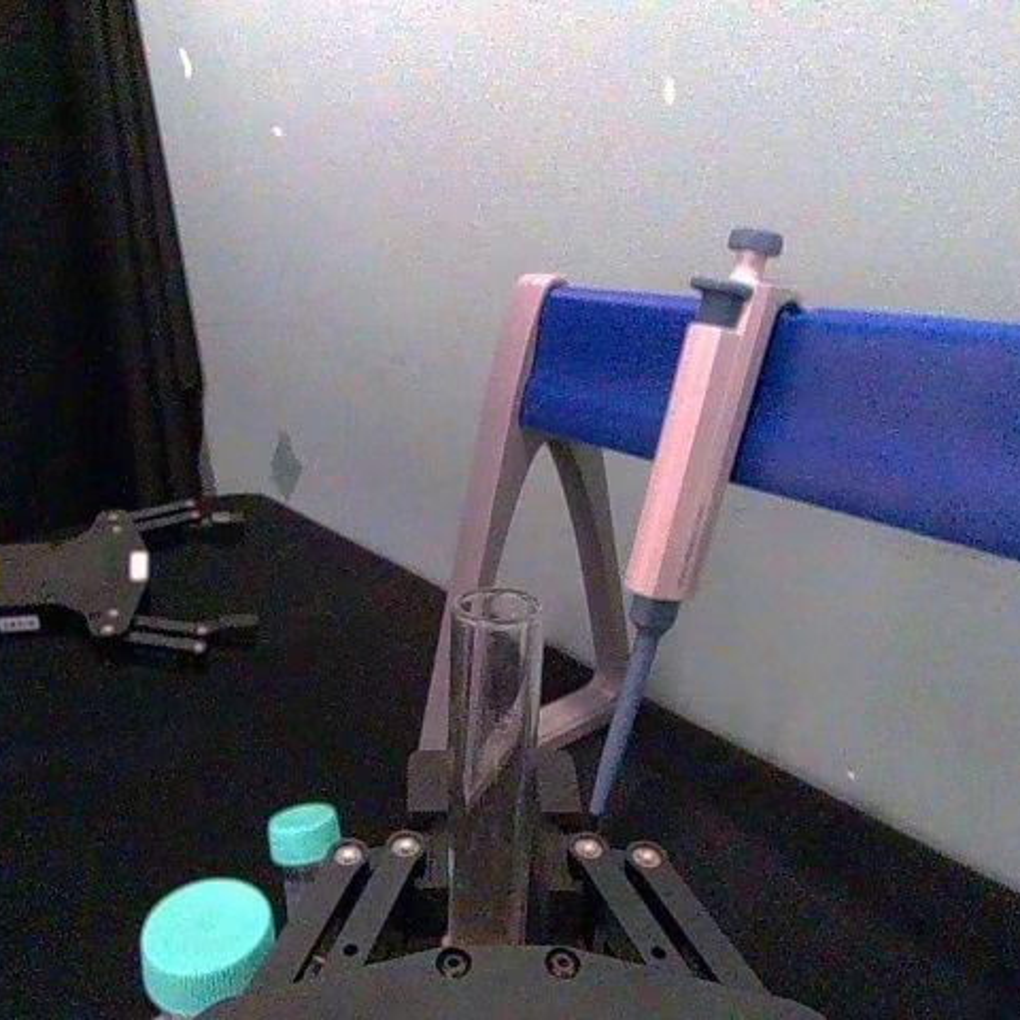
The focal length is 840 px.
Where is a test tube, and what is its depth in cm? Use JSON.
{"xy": [483, 755], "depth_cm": 13.8}
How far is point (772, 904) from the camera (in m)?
0.38
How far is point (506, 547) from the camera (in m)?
0.63
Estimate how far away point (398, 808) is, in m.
0.45
